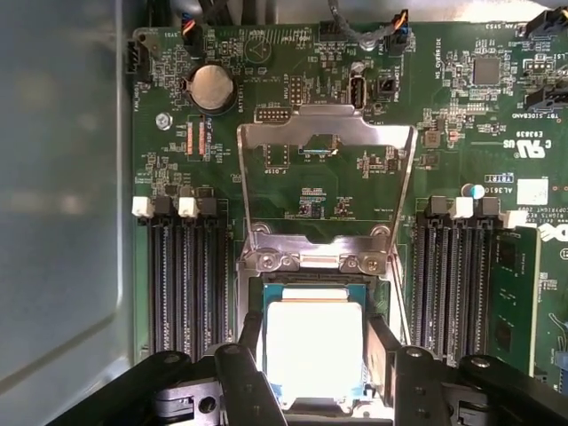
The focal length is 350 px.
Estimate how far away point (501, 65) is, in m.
0.153
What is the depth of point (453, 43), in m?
0.154
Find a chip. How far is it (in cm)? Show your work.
Position in the image: (485, 67)
Edges: (473, 71), (499, 71)
Size in the image = 499 − 473 = 26 px
Real size ≈ 1.1 cm
Depth = focal length × real size ÷ size in the image = 350 × 1.1 ÷ 26 = 14.8 cm
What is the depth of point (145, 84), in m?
0.165
